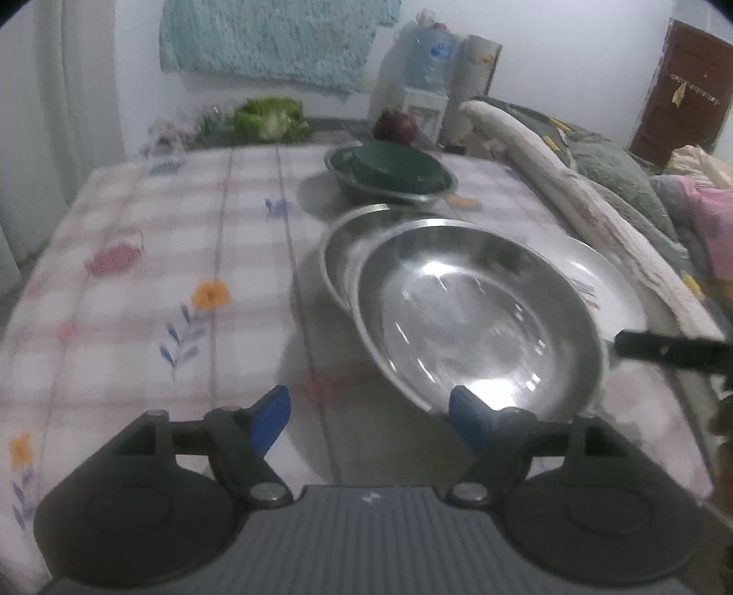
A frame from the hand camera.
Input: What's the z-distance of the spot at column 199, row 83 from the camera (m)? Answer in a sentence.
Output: Relative to the camera, the spot at column 199, row 83 sits at a depth of 1.494 metres.
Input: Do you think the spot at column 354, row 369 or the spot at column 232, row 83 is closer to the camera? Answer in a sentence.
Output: Depth-wise, of the spot at column 354, row 369 and the spot at column 232, row 83, the nearer is the spot at column 354, row 369.
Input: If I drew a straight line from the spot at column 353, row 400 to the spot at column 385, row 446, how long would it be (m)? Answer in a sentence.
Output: A string stretched from the spot at column 353, row 400 to the spot at column 385, row 446 would measure 0.039 metres.
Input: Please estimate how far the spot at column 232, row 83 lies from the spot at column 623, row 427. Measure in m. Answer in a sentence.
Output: In the real scene, the spot at column 232, row 83 and the spot at column 623, row 427 are separated by 2.220 metres, point to point.
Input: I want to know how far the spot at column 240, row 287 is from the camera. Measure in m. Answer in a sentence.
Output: The spot at column 240, row 287 is at a depth of 0.286 metres.
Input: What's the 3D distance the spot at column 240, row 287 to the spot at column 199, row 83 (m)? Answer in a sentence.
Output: Between the spot at column 240, row 287 and the spot at column 199, row 83, the distance is 1.997 metres.
